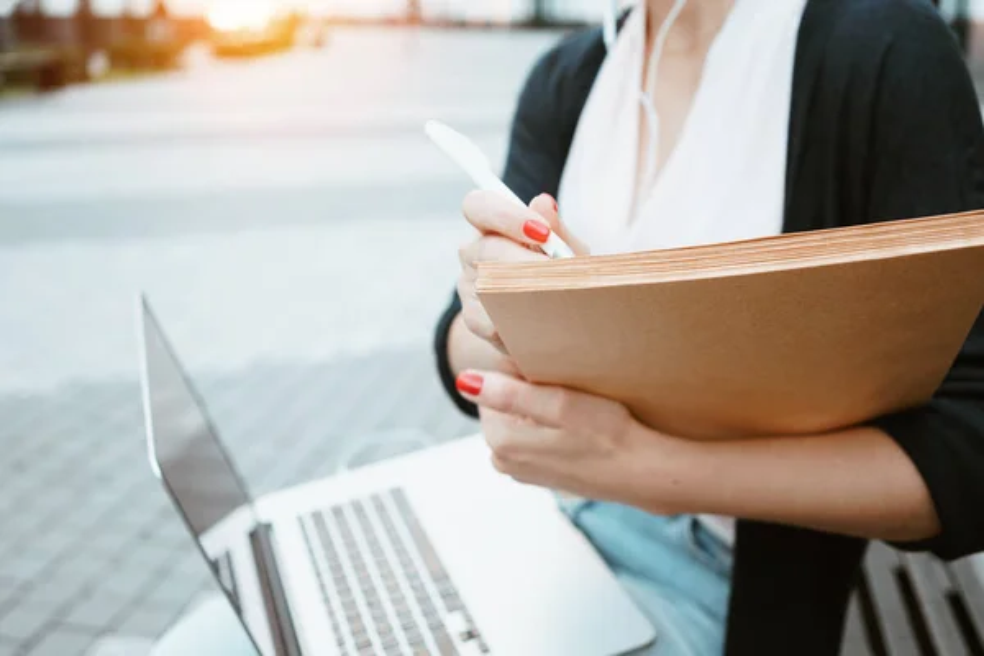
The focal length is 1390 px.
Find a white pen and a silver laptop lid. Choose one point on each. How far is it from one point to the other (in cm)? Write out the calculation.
White pen: pixel (484, 174), depth ≈ 83.6 cm
Silver laptop lid: pixel (187, 445), depth ≈ 98.2 cm
Gap across the image ≈ 27.3 cm
Depth gap = 98.2 − 83.6 = 14.6 cm
Distance = √(gap across the image² + depth gap²) = √(27.3² + 14.6²) = 31.0 cm
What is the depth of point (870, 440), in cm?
85.7
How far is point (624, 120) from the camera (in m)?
1.031
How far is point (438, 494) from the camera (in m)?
1.070
